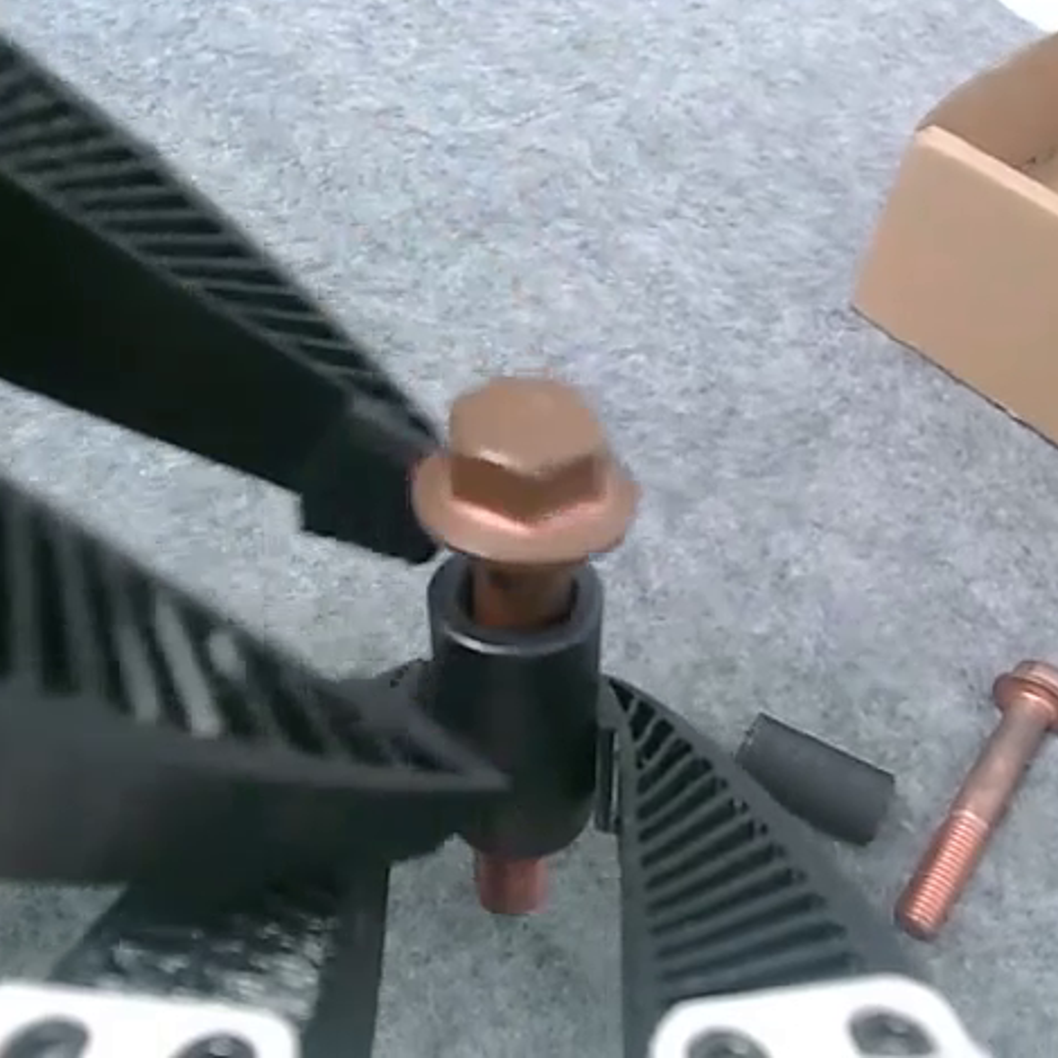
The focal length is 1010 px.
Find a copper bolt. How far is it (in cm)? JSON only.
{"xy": [1036, 691], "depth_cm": 24.8}
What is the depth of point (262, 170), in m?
0.363
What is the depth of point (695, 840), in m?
0.098
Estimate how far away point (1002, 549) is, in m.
0.291
